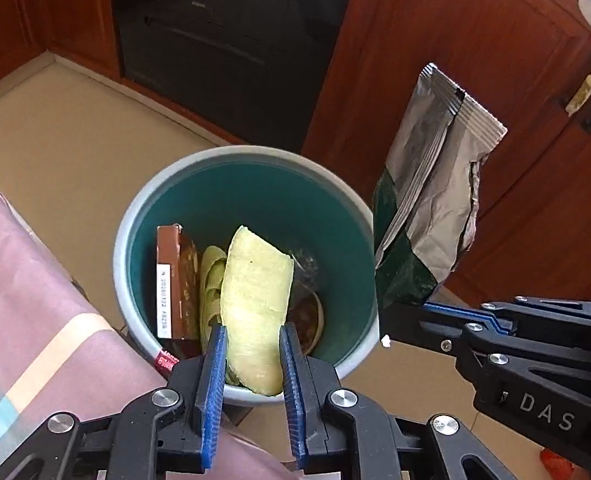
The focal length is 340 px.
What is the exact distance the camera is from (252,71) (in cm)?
60.9

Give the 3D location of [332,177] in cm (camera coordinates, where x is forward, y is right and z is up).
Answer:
(31.5, 3.6, 5.8)

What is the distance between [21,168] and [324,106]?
0.882 meters

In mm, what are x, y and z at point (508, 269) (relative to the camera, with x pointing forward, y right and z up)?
(559, 413, -52)

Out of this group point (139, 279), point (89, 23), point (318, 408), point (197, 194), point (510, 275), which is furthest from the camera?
point (89, 23)

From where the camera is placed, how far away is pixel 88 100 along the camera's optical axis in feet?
3.098

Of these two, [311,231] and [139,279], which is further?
[311,231]

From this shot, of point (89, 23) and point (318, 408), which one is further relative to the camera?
point (89, 23)

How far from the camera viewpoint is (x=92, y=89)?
38.35 inches

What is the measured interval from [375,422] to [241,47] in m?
0.661

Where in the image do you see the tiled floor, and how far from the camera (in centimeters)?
(50, 124), 86.1 centimeters

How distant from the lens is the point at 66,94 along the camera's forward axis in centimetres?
93.9

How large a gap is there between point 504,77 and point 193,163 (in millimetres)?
424

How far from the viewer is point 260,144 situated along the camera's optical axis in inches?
29.82

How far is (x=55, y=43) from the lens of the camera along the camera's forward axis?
2.729ft

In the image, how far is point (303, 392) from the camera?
0.083 metres

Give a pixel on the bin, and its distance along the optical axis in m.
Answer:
(128, 245), 0.237 m

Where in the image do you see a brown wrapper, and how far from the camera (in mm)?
(172, 290), 262 mm

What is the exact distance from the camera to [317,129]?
634mm

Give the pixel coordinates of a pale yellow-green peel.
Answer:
(257,306)

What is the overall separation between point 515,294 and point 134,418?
70.8 cm
